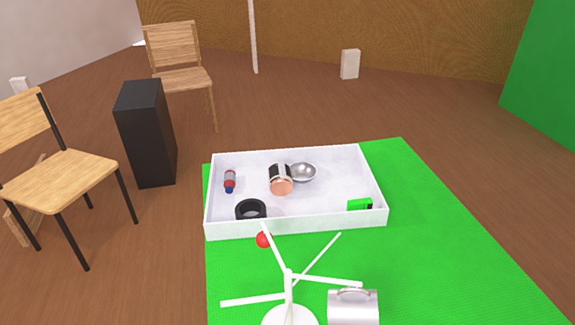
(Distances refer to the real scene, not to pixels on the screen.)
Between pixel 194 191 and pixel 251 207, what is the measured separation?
1311 millimetres

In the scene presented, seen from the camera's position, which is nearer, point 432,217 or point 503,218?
point 432,217

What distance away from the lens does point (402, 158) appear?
1518mm

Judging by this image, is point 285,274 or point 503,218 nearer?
point 285,274

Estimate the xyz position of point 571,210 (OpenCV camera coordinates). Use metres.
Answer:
(1.783, 0.300, 2.237)

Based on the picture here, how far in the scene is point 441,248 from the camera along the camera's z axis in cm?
111.8

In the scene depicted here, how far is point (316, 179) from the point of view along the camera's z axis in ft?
4.634

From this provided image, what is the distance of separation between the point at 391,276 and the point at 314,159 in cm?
60.8

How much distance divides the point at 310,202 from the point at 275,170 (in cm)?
17.3

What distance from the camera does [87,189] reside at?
1.808m

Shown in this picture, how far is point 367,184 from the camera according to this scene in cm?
135.8

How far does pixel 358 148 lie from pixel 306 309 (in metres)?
0.721

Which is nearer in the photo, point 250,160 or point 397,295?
point 397,295

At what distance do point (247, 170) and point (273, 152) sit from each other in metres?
0.132

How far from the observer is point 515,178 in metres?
2.506

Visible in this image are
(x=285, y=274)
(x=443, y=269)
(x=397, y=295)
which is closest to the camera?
(x=285, y=274)

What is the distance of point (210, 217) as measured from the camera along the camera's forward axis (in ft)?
4.038

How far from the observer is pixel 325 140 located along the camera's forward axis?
2.964 meters

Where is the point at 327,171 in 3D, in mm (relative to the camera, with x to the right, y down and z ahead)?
(162, 37, 1451)

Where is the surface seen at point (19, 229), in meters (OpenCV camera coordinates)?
(-1.515, 0.377, 2.012)

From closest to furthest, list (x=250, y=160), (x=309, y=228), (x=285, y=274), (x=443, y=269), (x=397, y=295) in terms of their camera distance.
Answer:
(x=285, y=274) < (x=397, y=295) < (x=443, y=269) < (x=309, y=228) < (x=250, y=160)

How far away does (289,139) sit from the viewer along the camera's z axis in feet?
9.791

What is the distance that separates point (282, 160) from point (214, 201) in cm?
33.8
